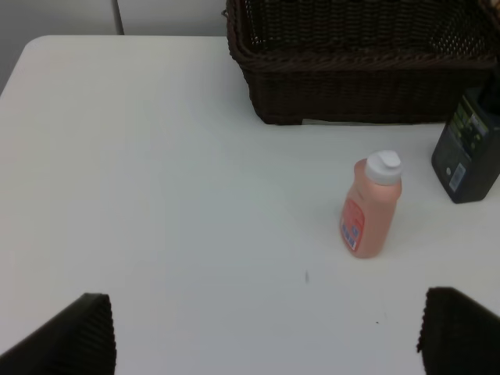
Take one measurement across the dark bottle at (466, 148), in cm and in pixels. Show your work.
True span ≈ 11.1 cm
Endpoints: (466, 91), (466, 201)
Apparent span = 201 - 91 = 110 px
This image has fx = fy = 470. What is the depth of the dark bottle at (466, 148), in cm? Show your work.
Distance = focal length * true span / apparent span = 470 * 11.1 / 110 = 47.4 cm
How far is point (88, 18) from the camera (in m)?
0.695
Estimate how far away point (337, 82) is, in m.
0.500
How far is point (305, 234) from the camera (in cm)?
45.8
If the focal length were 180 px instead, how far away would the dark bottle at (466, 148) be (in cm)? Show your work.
Distance = focal length * true span / apparent span = 180 * 11.1 / 110 = 18.2 cm
